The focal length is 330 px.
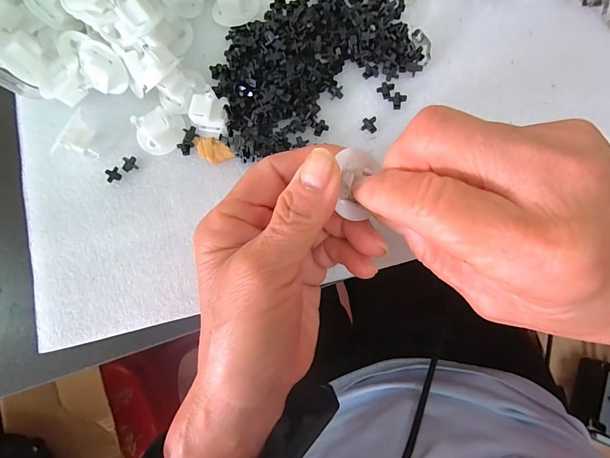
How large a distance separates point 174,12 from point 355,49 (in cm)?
12.4

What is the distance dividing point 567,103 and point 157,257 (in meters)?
0.271

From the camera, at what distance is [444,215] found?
107 millimetres

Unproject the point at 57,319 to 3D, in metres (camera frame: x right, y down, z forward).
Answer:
(-0.155, 0.057, 0.209)

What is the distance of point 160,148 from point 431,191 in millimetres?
180

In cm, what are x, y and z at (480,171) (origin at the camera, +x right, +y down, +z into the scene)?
(5.7, -1.9, 10.9)

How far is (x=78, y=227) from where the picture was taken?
219mm

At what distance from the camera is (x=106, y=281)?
211 mm

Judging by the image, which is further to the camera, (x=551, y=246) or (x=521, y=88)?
(x=521, y=88)

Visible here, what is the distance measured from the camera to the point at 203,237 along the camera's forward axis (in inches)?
5.98

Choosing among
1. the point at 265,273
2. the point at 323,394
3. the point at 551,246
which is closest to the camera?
the point at 551,246

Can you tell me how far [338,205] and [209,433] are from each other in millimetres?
113

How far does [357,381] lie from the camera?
30.9 centimetres

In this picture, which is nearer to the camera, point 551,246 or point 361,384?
point 551,246

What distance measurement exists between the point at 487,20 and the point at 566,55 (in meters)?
0.053

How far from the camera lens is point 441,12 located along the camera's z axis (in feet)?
0.731

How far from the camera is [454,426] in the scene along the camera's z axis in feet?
0.802

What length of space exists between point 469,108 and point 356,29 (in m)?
0.088

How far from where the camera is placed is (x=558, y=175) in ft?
0.324

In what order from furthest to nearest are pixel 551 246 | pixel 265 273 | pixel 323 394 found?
pixel 323 394
pixel 265 273
pixel 551 246

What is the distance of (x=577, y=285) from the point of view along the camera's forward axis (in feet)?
0.300

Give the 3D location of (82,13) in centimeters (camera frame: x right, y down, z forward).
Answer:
(-12.9, -12.5, 19.4)

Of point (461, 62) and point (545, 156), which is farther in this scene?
point (461, 62)
